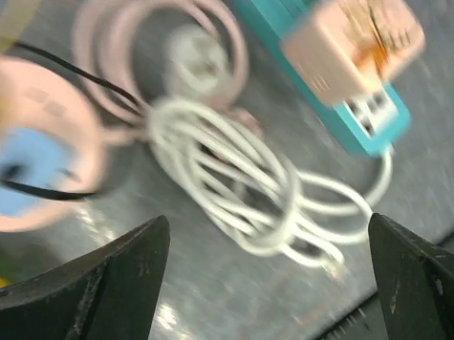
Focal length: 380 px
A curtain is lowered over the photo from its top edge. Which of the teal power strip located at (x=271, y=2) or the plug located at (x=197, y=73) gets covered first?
The teal power strip

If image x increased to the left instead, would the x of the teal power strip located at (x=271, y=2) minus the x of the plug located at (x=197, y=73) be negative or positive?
Negative

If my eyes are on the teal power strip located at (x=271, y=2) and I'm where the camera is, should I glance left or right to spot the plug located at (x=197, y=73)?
Left

